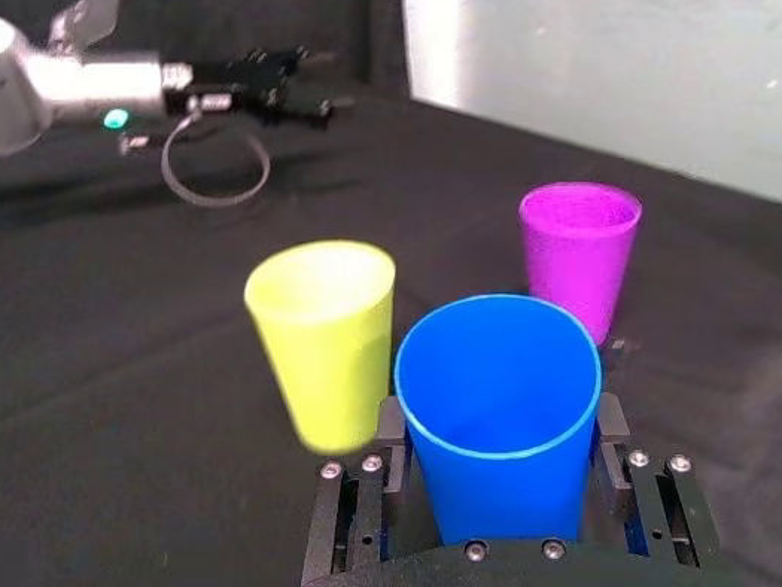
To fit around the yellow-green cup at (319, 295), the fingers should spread 5.3 cm.
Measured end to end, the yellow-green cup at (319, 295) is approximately 9.7 cm.
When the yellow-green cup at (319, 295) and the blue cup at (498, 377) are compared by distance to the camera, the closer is the blue cup.
